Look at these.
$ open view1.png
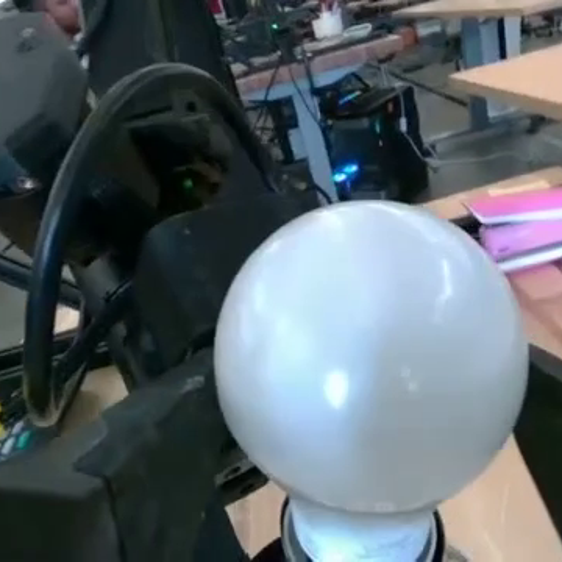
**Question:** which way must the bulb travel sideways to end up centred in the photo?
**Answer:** Left.

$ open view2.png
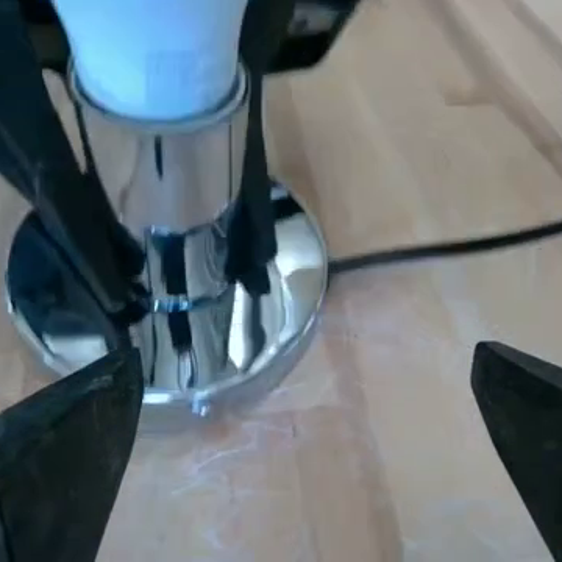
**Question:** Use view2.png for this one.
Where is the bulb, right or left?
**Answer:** Left.

